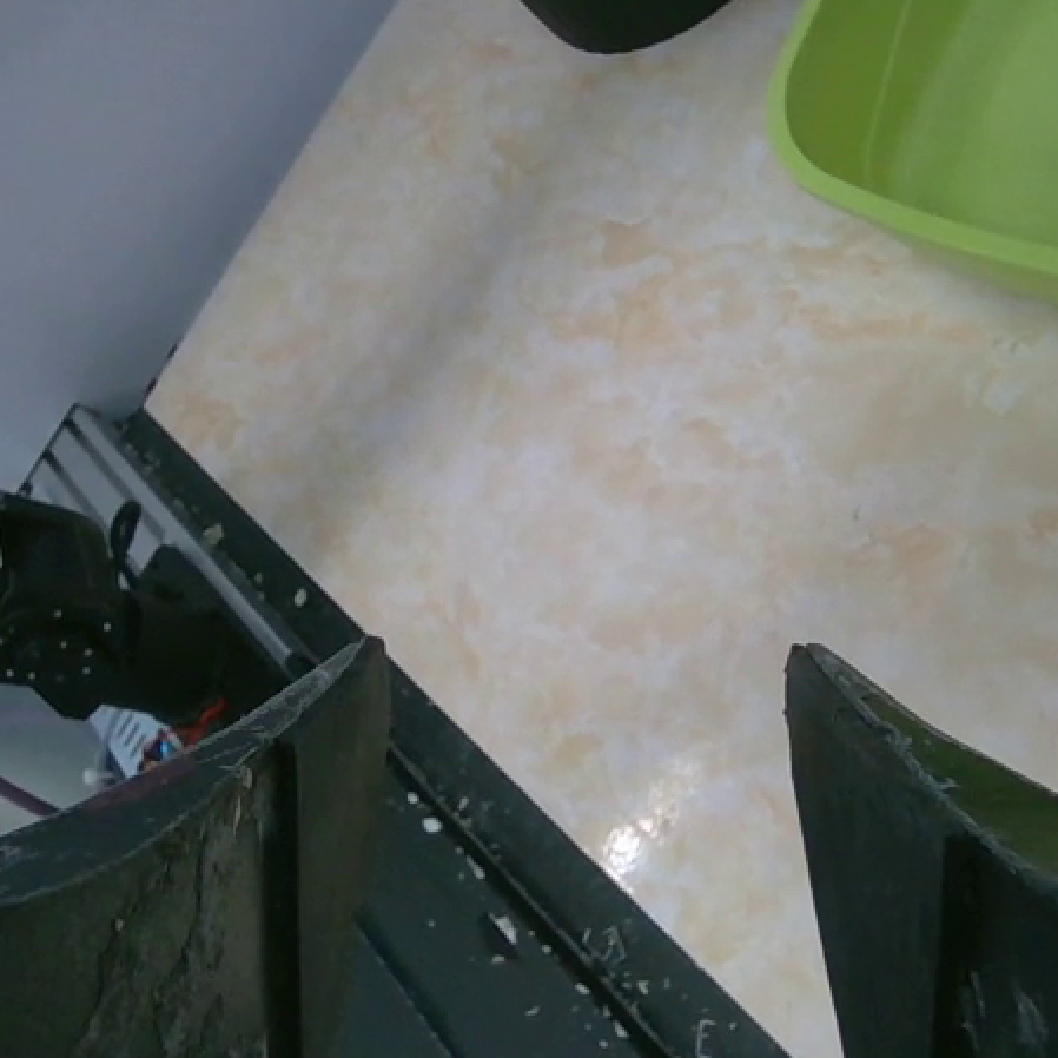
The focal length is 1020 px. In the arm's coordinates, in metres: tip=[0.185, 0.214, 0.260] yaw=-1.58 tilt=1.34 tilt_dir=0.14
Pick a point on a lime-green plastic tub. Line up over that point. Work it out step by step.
Lime-green plastic tub: at (990, 121)
Going straight down, the gripper lands at: (982, 850)
Error right in the image ≈ 0.050 m
Error up in the image ≈ 0.291 m
Image right, in the arm's axes = (cos(yaw), sin(yaw)) = (cos(-1.58), sin(-1.58)) = (-0.009, -1.000)
Image up, in the arm's axes = (-sin(yaw), cos(yaw)) = (1.000, -0.009)
Move = error right × image right + error up × image up = 0.050 × (-0.009, -1.000) + 0.291 × (1.000, -0.009) = (0.291, -0.053) m
Goal = tip + move = (0.185, 0.214) + (0.291, -0.053) = (0.476, 0.161) m
Length of the move = √(0.291² + (-0.053)²) = 0.296 m
Lined up before moving (within 0.02 m)? 0.296 ≥ 0.02, so no
